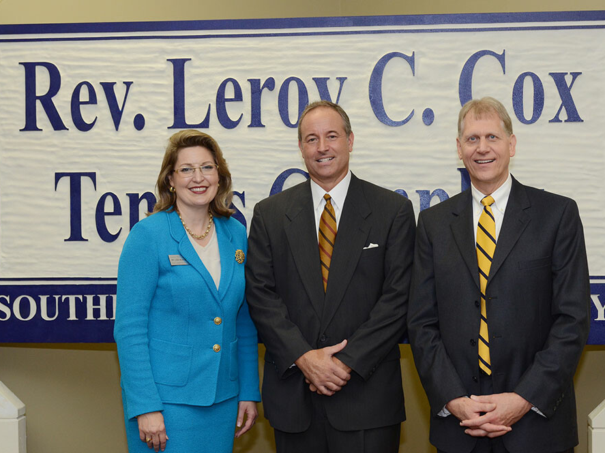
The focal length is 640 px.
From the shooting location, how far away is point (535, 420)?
1.99 meters

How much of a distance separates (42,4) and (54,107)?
0.91m

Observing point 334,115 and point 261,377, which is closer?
point 334,115

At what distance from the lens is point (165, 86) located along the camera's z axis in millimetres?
3043

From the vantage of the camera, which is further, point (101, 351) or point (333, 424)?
point (101, 351)

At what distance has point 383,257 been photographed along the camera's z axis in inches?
89.0

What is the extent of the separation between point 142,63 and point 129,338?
151cm

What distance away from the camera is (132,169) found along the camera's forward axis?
120 inches

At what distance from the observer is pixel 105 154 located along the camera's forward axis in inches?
120

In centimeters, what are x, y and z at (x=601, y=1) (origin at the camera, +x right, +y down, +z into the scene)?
(155, -117, 332)

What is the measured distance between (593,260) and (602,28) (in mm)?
1050

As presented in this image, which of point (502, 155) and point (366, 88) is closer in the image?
point (502, 155)

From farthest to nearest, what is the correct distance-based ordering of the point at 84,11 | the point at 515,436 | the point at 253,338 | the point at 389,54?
the point at 84,11 > the point at 389,54 > the point at 253,338 > the point at 515,436

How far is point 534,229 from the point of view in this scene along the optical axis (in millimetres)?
2037

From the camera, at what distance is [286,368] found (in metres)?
2.17

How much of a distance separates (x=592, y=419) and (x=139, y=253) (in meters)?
2.17

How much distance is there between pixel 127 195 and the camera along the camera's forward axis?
306cm

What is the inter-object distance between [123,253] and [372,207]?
88cm

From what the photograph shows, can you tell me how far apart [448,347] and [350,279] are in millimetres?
397

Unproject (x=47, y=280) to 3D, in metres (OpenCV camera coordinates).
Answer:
(-1.22, 0.26, 3.07)

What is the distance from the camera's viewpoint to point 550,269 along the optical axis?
202 cm

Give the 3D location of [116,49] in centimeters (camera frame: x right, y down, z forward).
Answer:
(-88, -84, 304)

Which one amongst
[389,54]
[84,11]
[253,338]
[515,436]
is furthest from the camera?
[84,11]
